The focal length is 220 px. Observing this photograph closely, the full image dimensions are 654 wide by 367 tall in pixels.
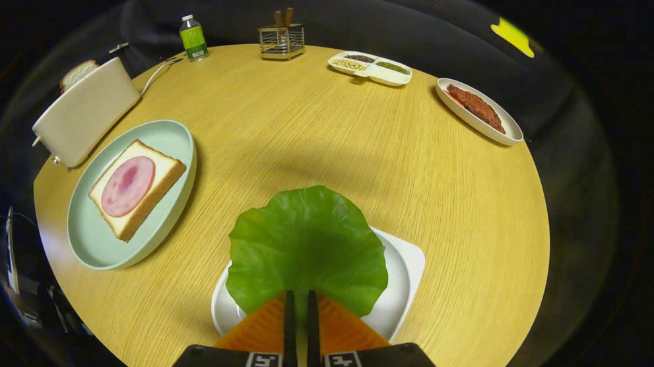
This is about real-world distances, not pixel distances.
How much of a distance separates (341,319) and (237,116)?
29.7 centimetres

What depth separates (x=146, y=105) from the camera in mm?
316

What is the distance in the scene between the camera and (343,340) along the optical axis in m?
0.075

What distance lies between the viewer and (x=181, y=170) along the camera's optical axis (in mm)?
185

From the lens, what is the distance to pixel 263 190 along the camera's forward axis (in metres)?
0.202

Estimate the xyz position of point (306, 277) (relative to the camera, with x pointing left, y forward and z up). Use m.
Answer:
(0.013, 0.136, -0.074)

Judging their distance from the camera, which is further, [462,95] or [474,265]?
[462,95]

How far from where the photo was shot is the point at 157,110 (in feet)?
0.980

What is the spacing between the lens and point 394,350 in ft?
0.191

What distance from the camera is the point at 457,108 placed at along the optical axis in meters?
0.288

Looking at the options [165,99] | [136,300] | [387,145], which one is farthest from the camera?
[165,99]

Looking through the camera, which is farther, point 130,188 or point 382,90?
point 382,90

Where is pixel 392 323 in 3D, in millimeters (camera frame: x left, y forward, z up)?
(-55, 126, -119)

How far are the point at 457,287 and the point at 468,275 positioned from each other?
0.76 inches

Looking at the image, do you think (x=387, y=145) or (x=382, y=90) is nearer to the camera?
(x=387, y=145)

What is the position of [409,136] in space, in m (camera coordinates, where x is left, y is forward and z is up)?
(-0.106, 0.260, 0.071)

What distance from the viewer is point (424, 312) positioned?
0.137 metres

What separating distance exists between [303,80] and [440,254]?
1.183 feet

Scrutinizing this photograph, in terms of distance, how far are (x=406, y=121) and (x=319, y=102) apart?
0.126 meters

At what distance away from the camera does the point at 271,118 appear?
0.887ft

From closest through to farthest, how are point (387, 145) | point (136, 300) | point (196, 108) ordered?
point (136, 300) < point (387, 145) < point (196, 108)

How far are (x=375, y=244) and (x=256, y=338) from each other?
0.340 feet

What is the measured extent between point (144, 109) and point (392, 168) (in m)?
0.479
